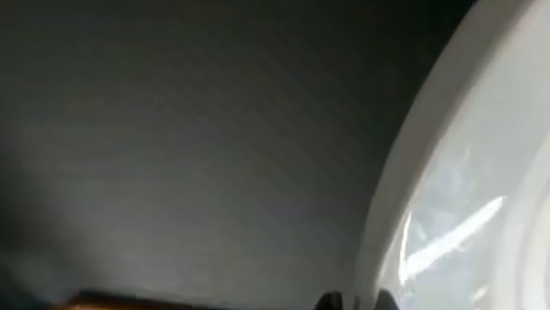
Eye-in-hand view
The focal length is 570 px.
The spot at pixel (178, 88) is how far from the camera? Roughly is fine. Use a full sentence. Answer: From where the picture was taken, the spot at pixel (178, 88) is about 17 centimetres away.
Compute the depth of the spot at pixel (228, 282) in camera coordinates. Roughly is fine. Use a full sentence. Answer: The spot at pixel (228, 282) sits 21 centimetres from the camera.
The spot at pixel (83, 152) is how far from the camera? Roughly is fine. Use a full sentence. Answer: The spot at pixel (83, 152) is at a depth of 19 centimetres.
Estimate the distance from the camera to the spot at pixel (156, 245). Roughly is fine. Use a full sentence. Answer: The camera sees the spot at pixel (156, 245) at a depth of 20 centimetres.
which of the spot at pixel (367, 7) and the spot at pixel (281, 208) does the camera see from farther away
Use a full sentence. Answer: Comparing how far the spot at pixel (367, 7) and the spot at pixel (281, 208) are from the camera, the farther is the spot at pixel (281, 208).
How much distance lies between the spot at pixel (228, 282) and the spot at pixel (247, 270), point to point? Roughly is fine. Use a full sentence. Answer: Between the spot at pixel (228, 282) and the spot at pixel (247, 270), the distance is 1 centimetre.
